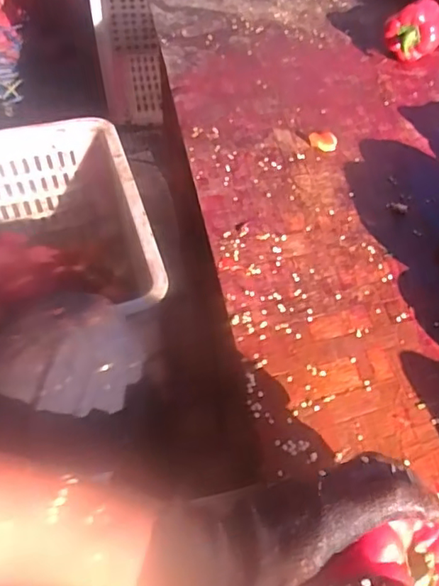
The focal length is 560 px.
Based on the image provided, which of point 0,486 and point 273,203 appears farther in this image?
point 273,203

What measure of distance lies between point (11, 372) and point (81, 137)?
1.588 feet

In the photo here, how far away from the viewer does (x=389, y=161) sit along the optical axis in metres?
0.652

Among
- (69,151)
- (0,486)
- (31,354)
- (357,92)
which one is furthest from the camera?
(69,151)

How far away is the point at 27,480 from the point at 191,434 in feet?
1.304

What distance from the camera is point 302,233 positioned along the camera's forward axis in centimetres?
58.8

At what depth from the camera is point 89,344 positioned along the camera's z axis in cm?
42.2

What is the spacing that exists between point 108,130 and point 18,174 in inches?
5.76

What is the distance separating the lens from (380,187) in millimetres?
624

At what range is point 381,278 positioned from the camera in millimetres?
549

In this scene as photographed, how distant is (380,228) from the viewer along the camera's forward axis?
0.588 metres

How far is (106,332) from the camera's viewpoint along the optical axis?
17.19 inches

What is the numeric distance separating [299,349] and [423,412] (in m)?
0.118

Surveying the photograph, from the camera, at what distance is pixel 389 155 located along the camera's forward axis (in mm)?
658

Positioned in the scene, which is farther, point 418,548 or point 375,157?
point 375,157

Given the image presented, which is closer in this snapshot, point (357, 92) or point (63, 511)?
point (63, 511)

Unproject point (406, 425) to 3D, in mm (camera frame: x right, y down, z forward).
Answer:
(156, 109, 461)

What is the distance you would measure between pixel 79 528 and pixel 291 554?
0.113m

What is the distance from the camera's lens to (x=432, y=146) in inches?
26.38

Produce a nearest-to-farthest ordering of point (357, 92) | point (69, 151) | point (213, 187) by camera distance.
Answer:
point (213, 187) < point (357, 92) < point (69, 151)

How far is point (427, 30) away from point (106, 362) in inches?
25.67

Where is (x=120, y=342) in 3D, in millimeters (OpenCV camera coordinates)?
(-73, 36, 444)

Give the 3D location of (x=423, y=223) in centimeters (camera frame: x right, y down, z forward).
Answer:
(22.3, -7.7, 59.1)
